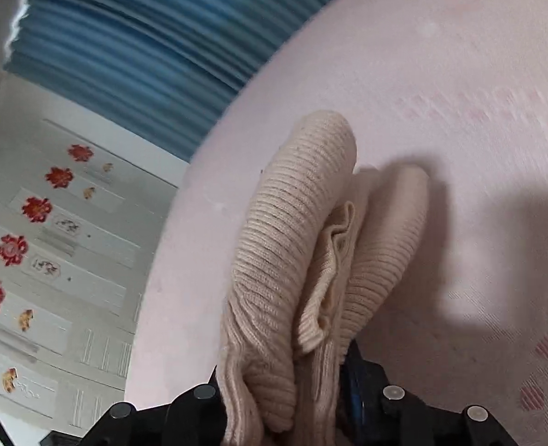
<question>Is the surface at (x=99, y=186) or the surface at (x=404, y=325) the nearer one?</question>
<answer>The surface at (x=404, y=325) sits closer.</answer>
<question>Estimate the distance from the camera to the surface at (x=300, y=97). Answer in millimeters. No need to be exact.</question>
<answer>Maybe 526 mm.</answer>
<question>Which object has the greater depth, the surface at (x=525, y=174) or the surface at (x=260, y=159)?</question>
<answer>Farther: the surface at (x=260, y=159)</answer>
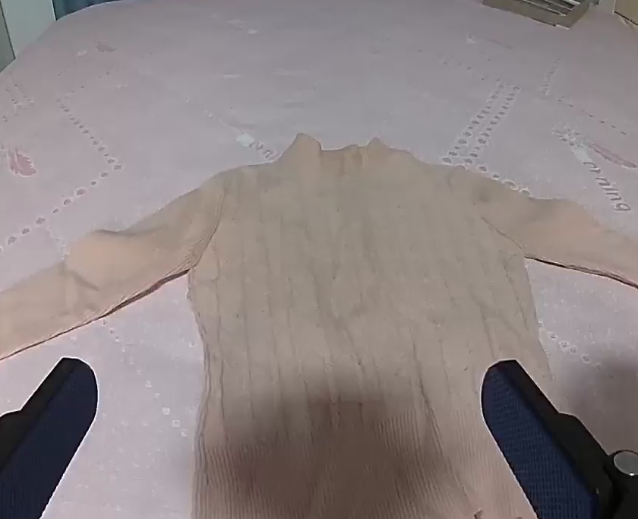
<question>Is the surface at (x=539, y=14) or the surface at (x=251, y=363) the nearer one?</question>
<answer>The surface at (x=251, y=363) sits closer.</answer>
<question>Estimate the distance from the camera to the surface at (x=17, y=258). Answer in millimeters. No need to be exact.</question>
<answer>Maybe 510 mm.</answer>
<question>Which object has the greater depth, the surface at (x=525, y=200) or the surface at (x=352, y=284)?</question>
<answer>Farther: the surface at (x=525, y=200)</answer>
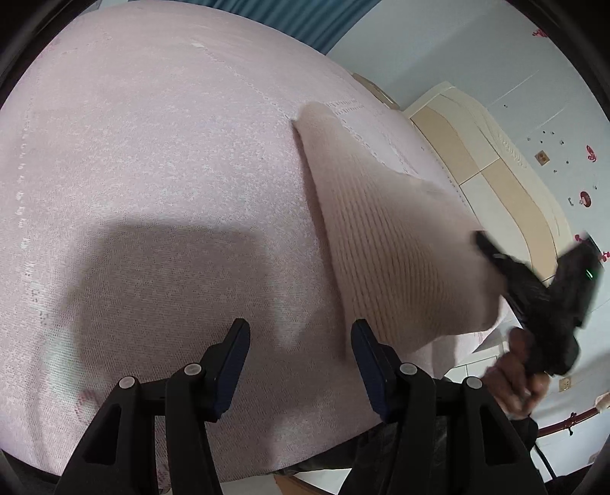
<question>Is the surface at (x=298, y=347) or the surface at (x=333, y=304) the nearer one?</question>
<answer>The surface at (x=298, y=347) sits closer.</answer>
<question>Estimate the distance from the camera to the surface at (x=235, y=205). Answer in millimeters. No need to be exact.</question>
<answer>Maybe 171 mm.</answer>
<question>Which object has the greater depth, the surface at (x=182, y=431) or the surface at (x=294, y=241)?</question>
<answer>Farther: the surface at (x=294, y=241)</answer>
